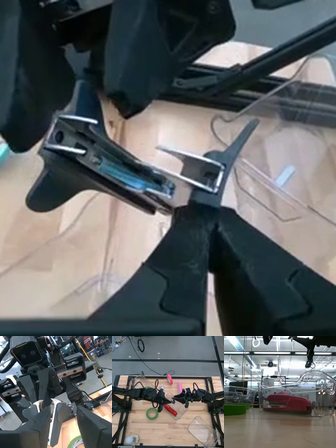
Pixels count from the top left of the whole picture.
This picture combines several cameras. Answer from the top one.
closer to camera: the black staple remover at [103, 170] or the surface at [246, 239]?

the surface at [246, 239]

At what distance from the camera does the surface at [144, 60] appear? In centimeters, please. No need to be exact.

13 cm

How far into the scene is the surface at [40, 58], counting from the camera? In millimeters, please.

153 mm

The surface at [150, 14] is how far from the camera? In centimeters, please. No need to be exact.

13 cm

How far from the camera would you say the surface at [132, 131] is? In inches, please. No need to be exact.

22 in

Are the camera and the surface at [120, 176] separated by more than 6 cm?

yes

